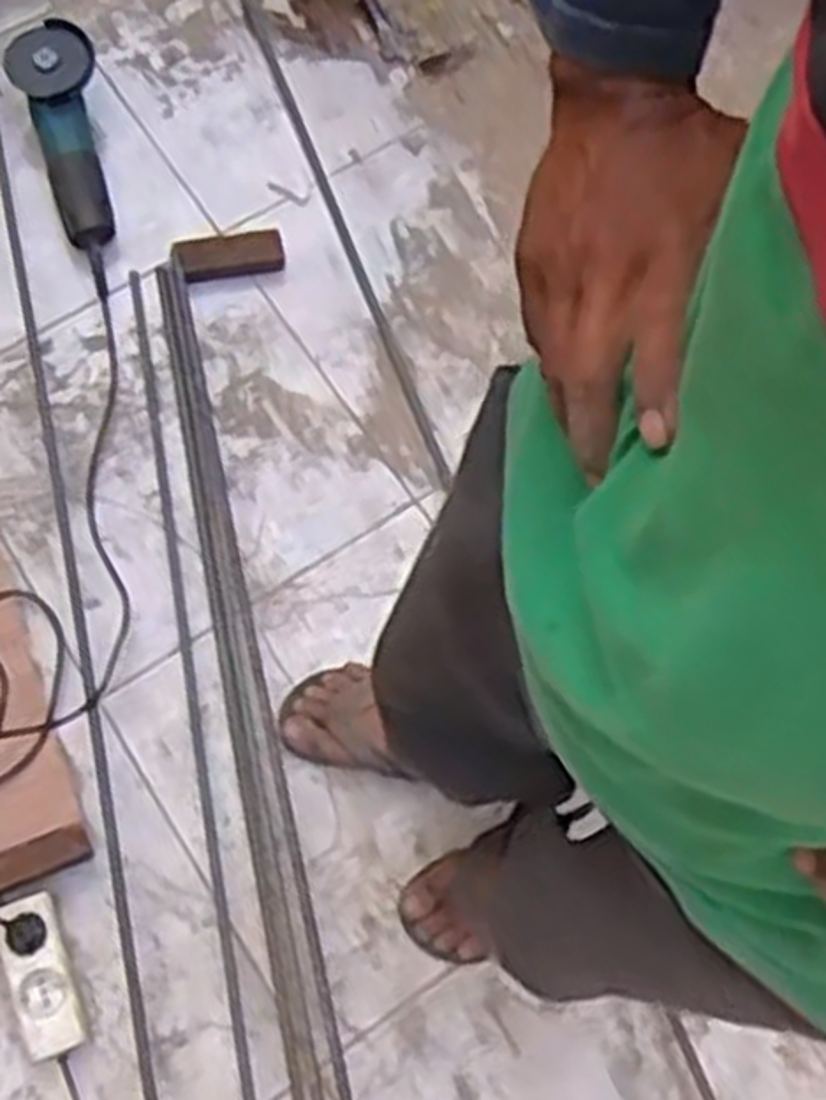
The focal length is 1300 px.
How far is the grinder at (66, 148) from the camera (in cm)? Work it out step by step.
Edge pixels: (35, 23), (115, 235)
Actual size ≈ 26.7 cm
Apparent size = sqrt((115 - 35)^2 + (235 - 23)^2) = 227 px
Depth = focal length * actual size / apparent size = 1300 * 26.7 / 227 = 152.9 cm
